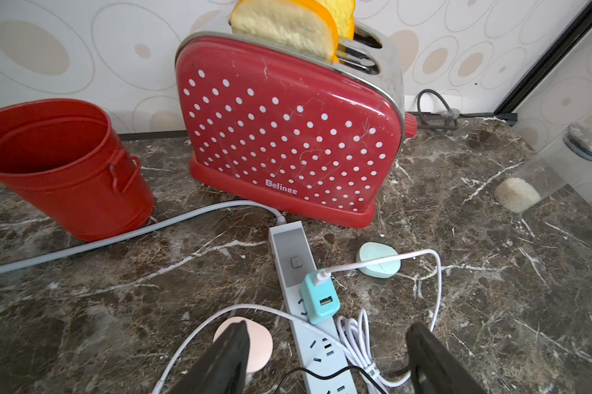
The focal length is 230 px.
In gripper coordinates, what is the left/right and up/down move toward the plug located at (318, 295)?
Move the gripper 7 millimeters left and 83 millimeters down.
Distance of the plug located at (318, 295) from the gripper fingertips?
Around 127 millimeters to the plug located at (318, 295).
